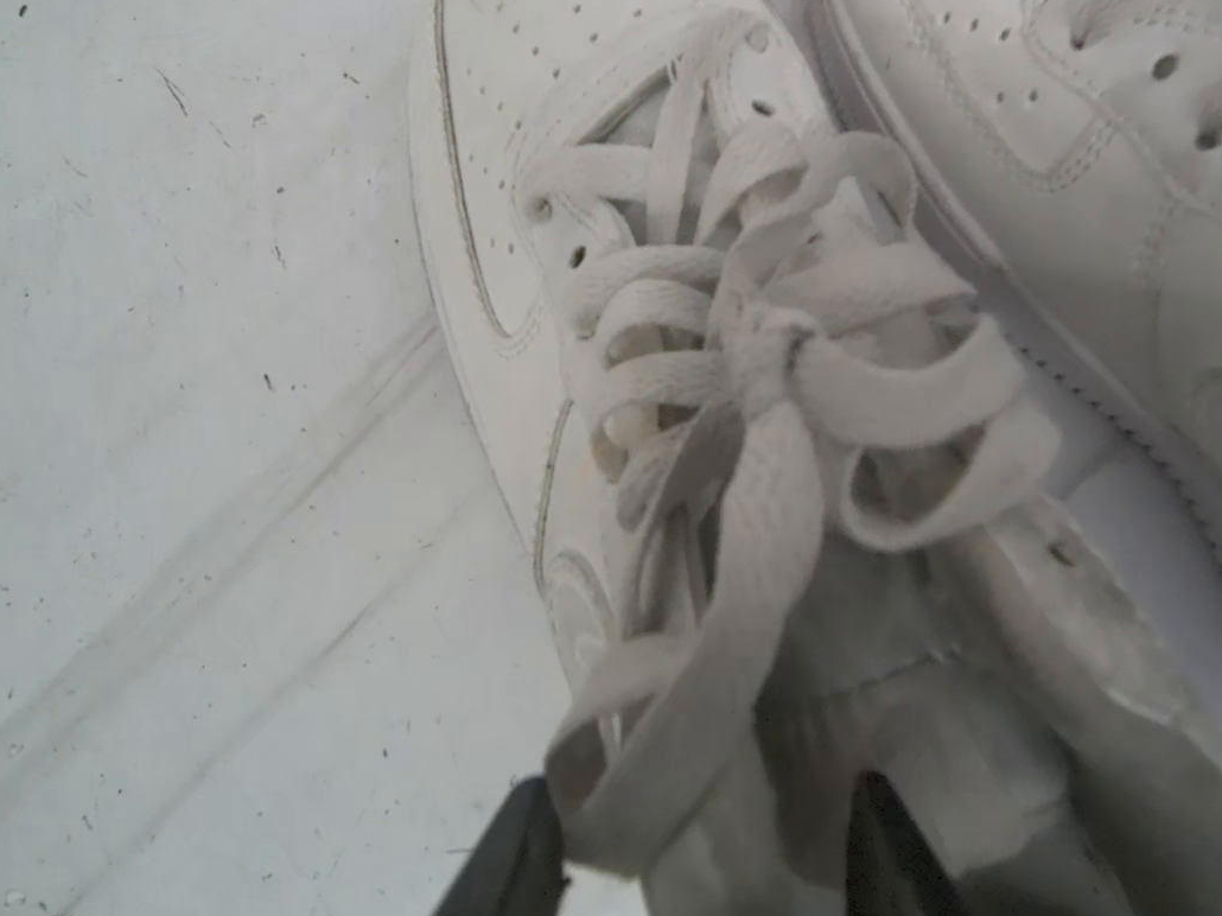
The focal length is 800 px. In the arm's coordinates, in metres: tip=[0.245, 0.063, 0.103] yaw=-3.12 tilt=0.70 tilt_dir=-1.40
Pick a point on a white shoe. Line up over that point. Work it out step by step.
White shoe: at (558, 57)
Spot straight below the gripper: (708, 816)
Error right in the image ≈ -0.034 m
Error up in the image ≈ 0.115 m
Image right, in the arm's axes = (cos(yaw), sin(yaw)) = (cos(-3.12), sin(-3.12)) = (-1.000, -0.022)
Image up, in the arm's axes = (-sin(yaw), cos(yaw)) = (0.022, -1.000)
Move = error right × image right + error up × image up = -0.034 × (-1.000, -0.022) + 0.115 × (0.022, -1.000) = (0.037, -0.114) m
Target = tip + move = (0.245, 0.063) + (0.037, -0.114) = (0.282, -0.051) m
Distance to move = √(0.037² + (-0.114)²) = 0.120 m
Lined up to begin with (within 0.02 m)? 0.120 ≥ 0.02, so no
